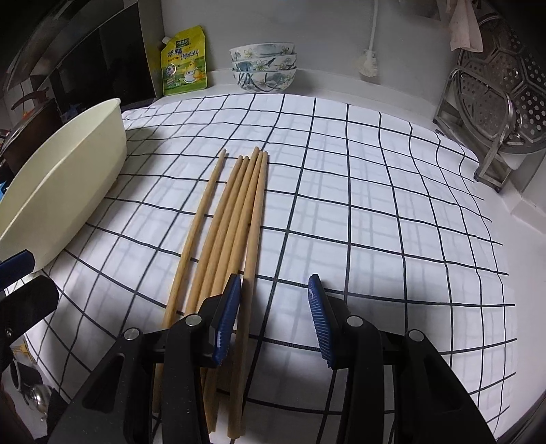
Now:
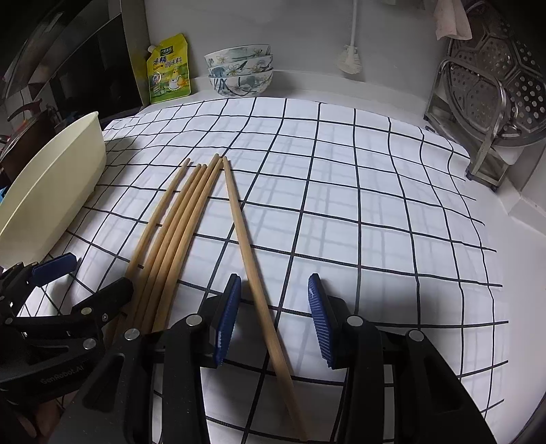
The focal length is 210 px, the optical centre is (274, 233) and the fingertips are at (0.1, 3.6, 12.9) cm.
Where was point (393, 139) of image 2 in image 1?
[414, 142]
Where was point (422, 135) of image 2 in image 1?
[439, 139]
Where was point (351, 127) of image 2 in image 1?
[376, 129]
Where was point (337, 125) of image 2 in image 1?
[363, 126]
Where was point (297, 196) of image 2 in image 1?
[343, 192]
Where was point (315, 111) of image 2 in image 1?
[343, 111]
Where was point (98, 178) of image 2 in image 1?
[121, 167]
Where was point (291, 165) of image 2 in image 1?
[330, 162]
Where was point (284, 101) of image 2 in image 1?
[314, 100]
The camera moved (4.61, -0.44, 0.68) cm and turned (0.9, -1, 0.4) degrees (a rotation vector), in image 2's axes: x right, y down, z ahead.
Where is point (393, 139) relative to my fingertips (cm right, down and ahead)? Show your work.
Same point in image 1: (414, 142)
Lens distortion: too large to triangulate
Estimated depth ~ 21.7 cm
Right of the camera ~ 15.3 cm
Down from the camera ~ -12.0 cm
Offset = (right, down, depth) - fingertips = (15.3, -12.0, 21.7) - (0.1, 3.6, 12.9) = (15.2, -15.6, 8.8) cm
Between the fingers? no
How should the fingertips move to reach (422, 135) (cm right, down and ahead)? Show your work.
Same point in image 1: (439, 139)
Lens distortion: too large to triangulate
Estimated depth ~ 19.9 cm
Right of the camera ~ 19.2 cm
Down from the camera ~ -12.7 cm
Offset = (right, down, depth) - fingertips = (19.2, -12.7, 19.9) - (0.1, 3.6, 12.9) = (19.1, -16.3, 7.0) cm
Between the fingers? no
